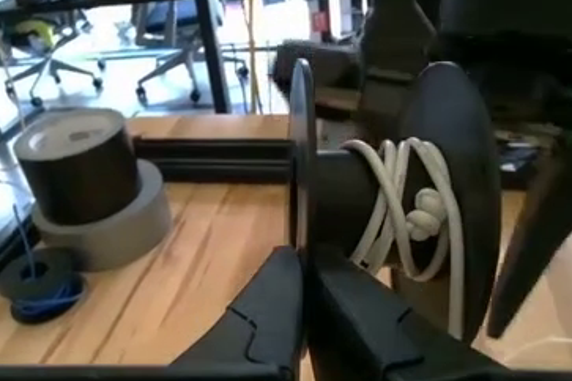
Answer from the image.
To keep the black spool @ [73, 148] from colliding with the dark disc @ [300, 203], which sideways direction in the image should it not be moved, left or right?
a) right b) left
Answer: a) right
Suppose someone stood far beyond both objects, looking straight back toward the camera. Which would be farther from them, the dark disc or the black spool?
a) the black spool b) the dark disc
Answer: b) the dark disc
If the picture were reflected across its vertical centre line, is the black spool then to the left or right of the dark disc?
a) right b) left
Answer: a) right
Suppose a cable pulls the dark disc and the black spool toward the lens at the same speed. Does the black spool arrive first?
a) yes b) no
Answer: b) no
